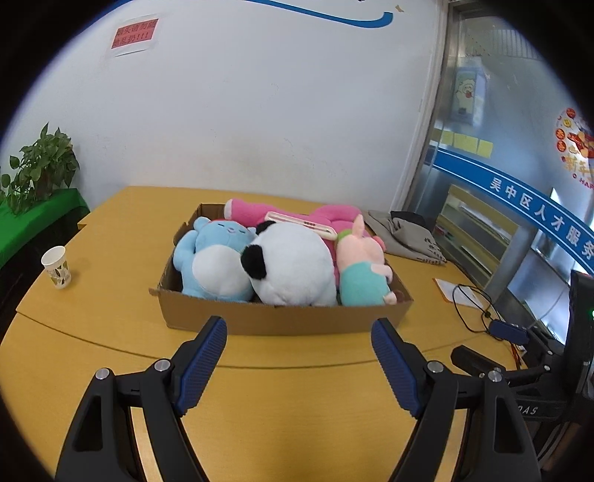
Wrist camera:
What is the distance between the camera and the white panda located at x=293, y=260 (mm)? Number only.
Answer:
317
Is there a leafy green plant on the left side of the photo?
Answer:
Yes, there is
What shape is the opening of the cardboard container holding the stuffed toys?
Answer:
Roughly rectangular
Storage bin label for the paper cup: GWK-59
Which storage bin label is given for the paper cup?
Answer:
The paper cup's storage bin label is GWK-59.
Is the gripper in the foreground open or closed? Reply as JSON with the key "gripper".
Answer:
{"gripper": "open"}
